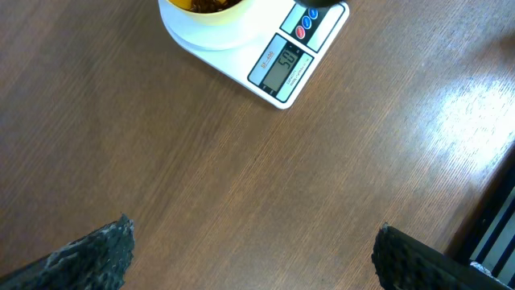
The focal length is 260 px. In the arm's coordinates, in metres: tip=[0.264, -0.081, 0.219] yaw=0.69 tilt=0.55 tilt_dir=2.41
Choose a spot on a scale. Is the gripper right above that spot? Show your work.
Scale: at (267, 48)
Going straight down, the gripper lands at: (274, 188)
Offset right in the picture ≈ -0.007 m
Offset up in the picture ≈ 0.168 m
Picture right, in the arm's axes = (cos(yaw), sin(yaw)) = (cos(0.69), sin(0.69)) = (0.771, 0.637)
Picture up, in the arm's axes = (-sin(yaw), cos(yaw)) = (-0.637, 0.771)
Move = offset right × picture right + offset up × picture up = -0.007 × (0.771, 0.637) + 0.168 × (-0.637, 0.771) = (-0.112, 0.125) m
Target = tip + move = (0.264, -0.081) + (-0.112, 0.125) = (0.152, 0.044) m
Distance to move = √((-0.112)² + 0.125²) = 0.168 m
Lined up (within 0.02 m)? 0.168 ≥ 0.02, so no
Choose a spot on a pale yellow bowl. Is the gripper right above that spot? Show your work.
Pale yellow bowl: at (219, 18)
Going straight down, the gripper lands at: (274, 188)
Offset right in the picture ≈ -0.057 m
Offset up in the picture ≈ 0.184 m
Picture right, in the arm's axes = (cos(yaw), sin(yaw)) = (cos(0.69), sin(0.69)) = (0.771, 0.637)
Picture up, in the arm's axes = (-sin(yaw), cos(yaw)) = (-0.637, 0.771)
Move = offset right × picture right + offset up × picture up = -0.057 × (0.771, 0.637) + 0.184 × (-0.637, 0.771) = (-0.161, 0.106) m
Target = tip + move = (0.264, -0.081) + (-0.161, 0.106) = (0.103, 0.025) m
Distance to move = √((-0.161)² + 0.106²) = 0.193 m
Lined up (within 0.02 m)? 0.193 ≥ 0.02, so no
